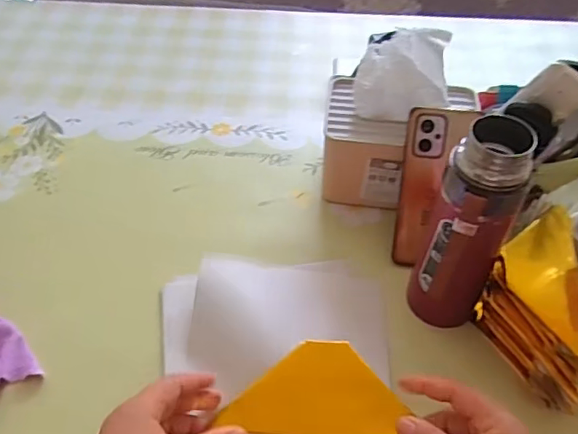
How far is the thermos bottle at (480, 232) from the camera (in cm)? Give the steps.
Edges: (506, 115), (439, 327)
Physical size ~ 18.8 cm
Size in the image = sqrt((506 - 439)**2 + (327 - 115)**2) = 222 px
Focal length ~ 550 px
Distance = focal length * physical size / size in the image = 550 * 18.8 / 222 = 46.6 cm
